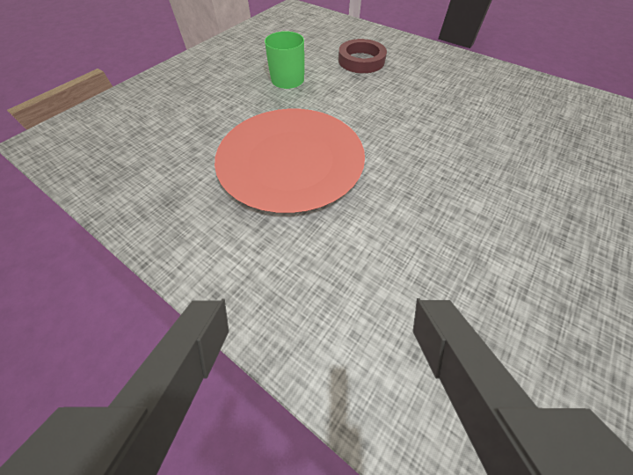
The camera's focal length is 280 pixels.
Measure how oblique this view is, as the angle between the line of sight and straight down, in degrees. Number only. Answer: 32
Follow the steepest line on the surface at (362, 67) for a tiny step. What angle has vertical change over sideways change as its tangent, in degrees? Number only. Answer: 90
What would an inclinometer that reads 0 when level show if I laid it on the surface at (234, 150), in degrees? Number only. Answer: 12
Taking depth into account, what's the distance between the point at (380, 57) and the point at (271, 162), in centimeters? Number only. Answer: 38
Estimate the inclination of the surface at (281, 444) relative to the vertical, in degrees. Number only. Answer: 90
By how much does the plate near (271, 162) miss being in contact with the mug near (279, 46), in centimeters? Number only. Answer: 9
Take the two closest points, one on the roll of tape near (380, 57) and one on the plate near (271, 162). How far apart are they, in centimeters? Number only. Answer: 19
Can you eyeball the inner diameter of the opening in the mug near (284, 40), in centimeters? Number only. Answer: 8
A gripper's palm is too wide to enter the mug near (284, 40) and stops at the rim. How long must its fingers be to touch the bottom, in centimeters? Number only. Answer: 7
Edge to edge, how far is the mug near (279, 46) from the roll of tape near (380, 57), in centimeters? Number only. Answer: 9
